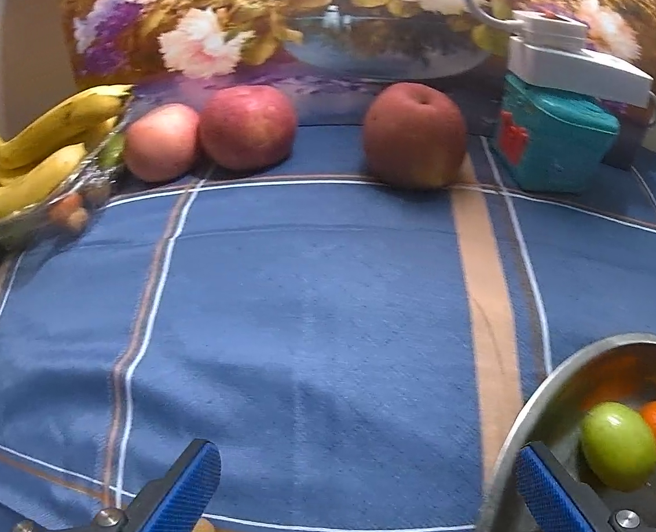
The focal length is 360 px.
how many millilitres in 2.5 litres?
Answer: 2.5 litres is 2500 millilitres.
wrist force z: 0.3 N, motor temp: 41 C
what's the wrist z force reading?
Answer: 0.3 N
What's the camera's distance to the cloth at (329, 364) in inches? Format: JSON
Answer: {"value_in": 6.7}
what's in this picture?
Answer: A gripper is over a blue striped cloth with reddish round fruit along the back, bananas in a basket on the left, a teal container on the right and a metal bowl holding a green fruit.
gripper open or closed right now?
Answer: Open
